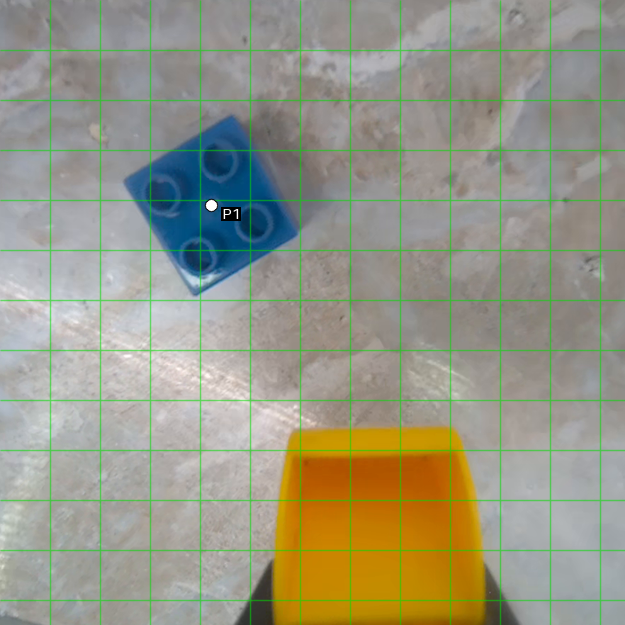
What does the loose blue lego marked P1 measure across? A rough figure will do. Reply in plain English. Just about 3 cm.
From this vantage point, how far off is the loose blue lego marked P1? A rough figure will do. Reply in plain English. Estimated at 12 cm.
